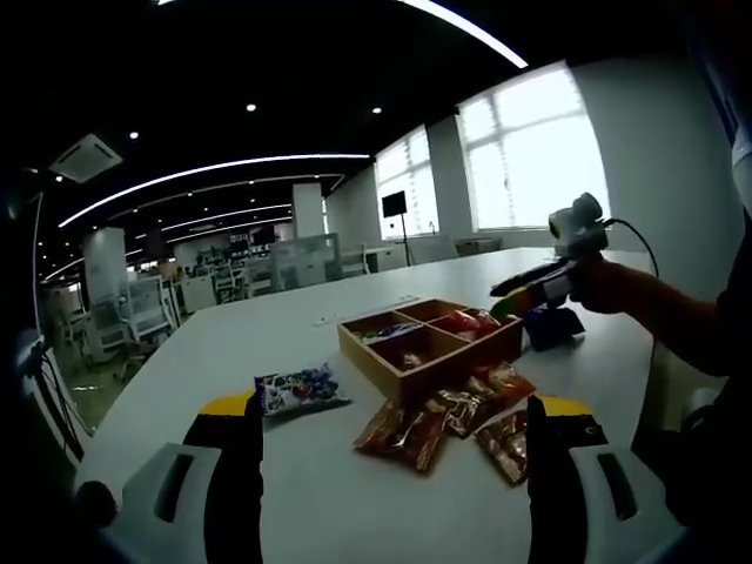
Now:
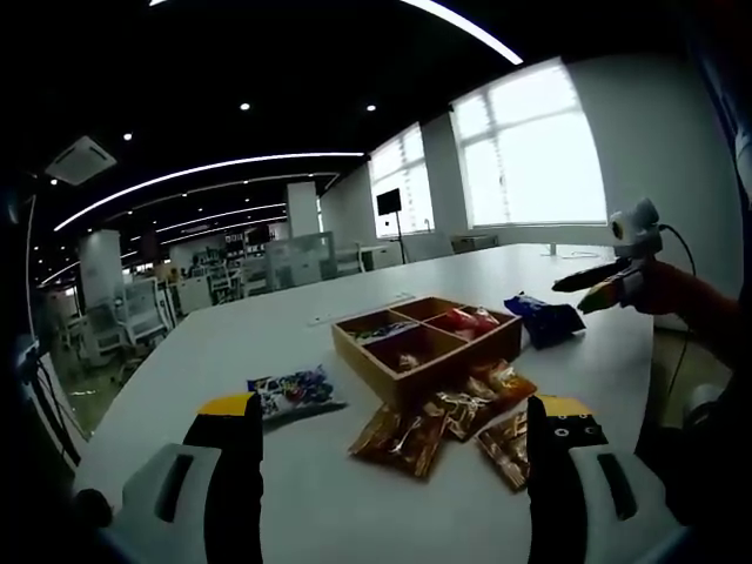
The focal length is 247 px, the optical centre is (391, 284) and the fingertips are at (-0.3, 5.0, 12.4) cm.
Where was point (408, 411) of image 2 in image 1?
[410, 408]
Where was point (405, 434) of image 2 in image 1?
[408, 429]
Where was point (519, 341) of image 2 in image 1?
[520, 342]
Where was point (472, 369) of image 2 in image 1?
[474, 369]
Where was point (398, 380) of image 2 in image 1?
[402, 378]
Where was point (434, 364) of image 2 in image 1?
[436, 364]
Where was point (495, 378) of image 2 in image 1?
[495, 378]
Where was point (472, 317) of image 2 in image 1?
[474, 319]
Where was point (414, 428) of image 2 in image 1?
[416, 423]
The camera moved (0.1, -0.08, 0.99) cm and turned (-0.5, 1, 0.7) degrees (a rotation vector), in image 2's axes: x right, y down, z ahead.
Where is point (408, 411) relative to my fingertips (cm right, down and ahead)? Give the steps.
Match in image 1: (410, 408)
Lens distortion: small
Without the rotation = (410, 408) rotated by (0.5, -1, -0.7) degrees = (407, 405)
Parallax in y = 405 - 411 = -6 px, too small to triangulate
Estimated depth ≈ 20.5 cm
Right of the camera ≈ 1.5 cm
Down from the camera ≈ 11.7 cm
From the fingertips = (right, down, depth) - fingertips = (1.5, 11.7, 20.5) - (-0.3, 5.0, 12.4) = (1.8, 6.7, 8.1) cm
Between the fingers? no
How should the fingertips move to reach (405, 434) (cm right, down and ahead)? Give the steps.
Match in image 1: (408, 429)
Lens distortion: too large to triangulate
Estimated depth ≈ 17.2 cm
Right of the camera ≈ 1.2 cm
Down from the camera ≈ 12.1 cm
From the fingertips = (right, down, depth) - fingertips = (1.2, 12.1, 17.2) - (-0.3, 5.0, 12.4) = (1.5, 7.1, 4.8) cm
Between the fingers? no
